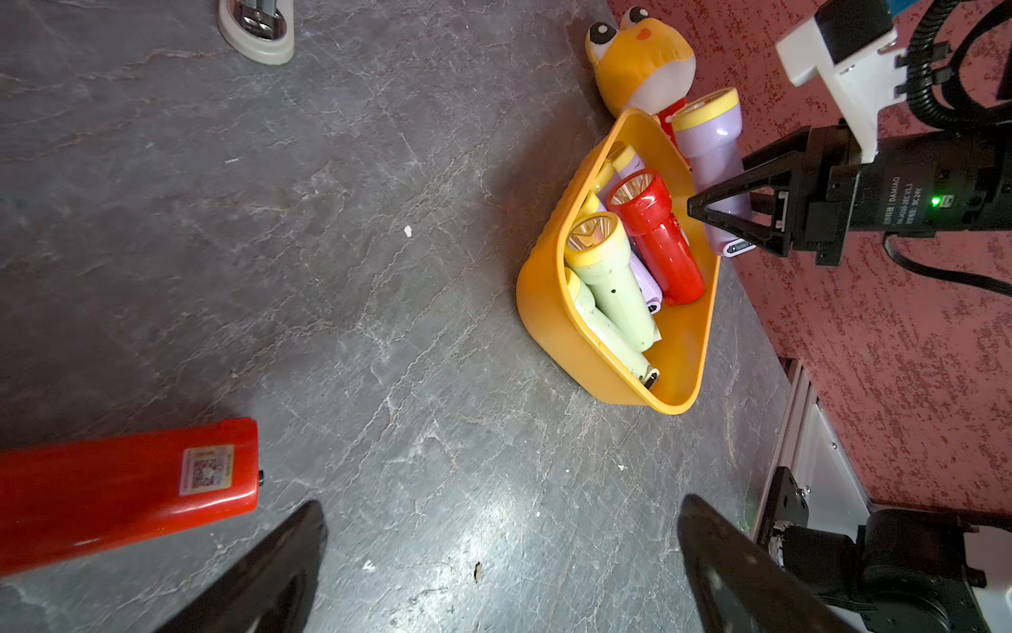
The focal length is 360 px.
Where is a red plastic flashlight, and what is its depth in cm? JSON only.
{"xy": [641, 199], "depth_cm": 27.6}
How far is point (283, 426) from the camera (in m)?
0.176
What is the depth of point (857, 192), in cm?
23.0
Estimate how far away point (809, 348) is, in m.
0.576
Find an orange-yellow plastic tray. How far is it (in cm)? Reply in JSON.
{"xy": [553, 322], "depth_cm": 23.9}
